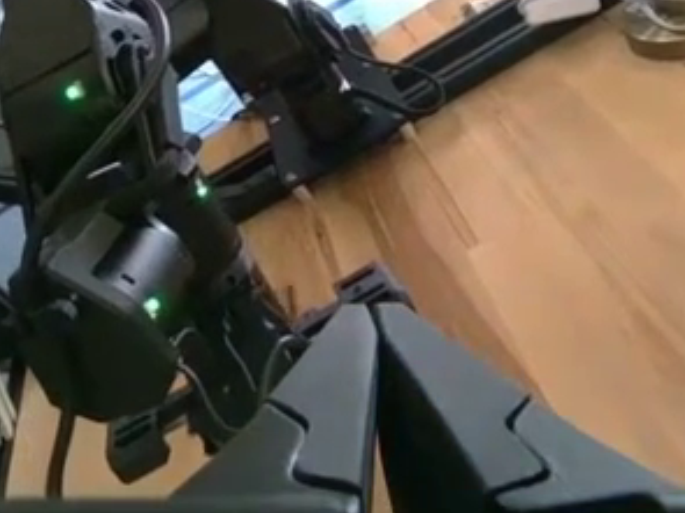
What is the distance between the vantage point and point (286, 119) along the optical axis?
0.706 metres

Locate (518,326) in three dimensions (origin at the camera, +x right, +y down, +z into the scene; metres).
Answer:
(0.106, 0.041, 0.465)

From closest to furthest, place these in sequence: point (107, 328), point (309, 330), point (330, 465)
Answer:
point (330, 465), point (107, 328), point (309, 330)

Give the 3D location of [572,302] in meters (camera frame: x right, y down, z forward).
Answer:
(0.136, 0.027, 0.456)

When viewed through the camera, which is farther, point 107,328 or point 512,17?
point 512,17

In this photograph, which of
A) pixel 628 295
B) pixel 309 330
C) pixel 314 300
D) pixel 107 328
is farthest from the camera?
pixel 314 300

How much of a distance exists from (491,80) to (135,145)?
40.1 centimetres

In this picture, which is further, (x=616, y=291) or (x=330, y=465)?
(x=616, y=291)

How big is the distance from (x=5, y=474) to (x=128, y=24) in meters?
0.425

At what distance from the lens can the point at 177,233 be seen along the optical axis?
1.157 feet

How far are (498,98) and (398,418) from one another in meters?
0.569

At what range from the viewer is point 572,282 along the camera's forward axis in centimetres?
46.6

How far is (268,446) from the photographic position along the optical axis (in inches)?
2.56

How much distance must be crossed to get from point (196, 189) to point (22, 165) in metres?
0.080

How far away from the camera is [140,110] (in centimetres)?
32.3

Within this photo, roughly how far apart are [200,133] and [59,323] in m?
0.571

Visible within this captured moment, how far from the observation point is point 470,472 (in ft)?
0.209

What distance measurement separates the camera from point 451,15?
0.727 m

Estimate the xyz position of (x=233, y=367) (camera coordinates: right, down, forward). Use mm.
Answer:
(-53, 53, 364)

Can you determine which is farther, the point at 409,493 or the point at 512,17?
the point at 512,17

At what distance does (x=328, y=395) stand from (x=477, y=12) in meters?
0.673

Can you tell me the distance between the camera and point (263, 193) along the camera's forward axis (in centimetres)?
67.2

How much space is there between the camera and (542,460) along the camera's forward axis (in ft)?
0.209
